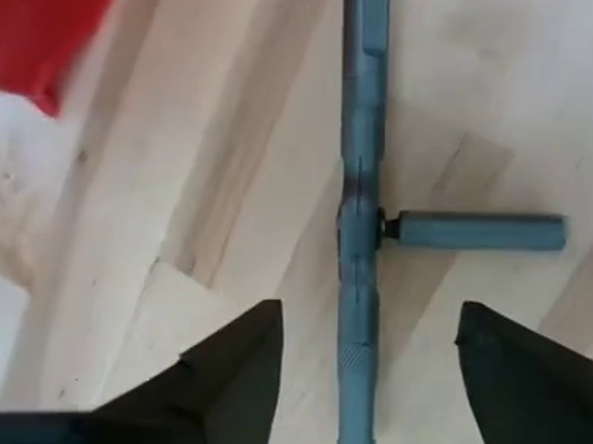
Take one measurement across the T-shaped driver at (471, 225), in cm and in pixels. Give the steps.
Physical size ≈ 5.8 cm
Opposite edges: (338, 224), (565, 226)
Size in the image = √((565 − 338)² + (226 − 224)²) = 227 px
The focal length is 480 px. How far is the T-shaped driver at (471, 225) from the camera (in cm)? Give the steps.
Depth = focal length × physical size / size in the image = 480 × 5.8 / 227 = 12.3 cm
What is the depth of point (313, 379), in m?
0.148
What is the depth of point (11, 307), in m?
0.178
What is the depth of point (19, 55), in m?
0.140
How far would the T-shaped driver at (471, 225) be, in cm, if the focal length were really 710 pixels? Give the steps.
Depth = focal length × physical size / size in the image = 710 × 5.8 / 227 = 18.1 cm
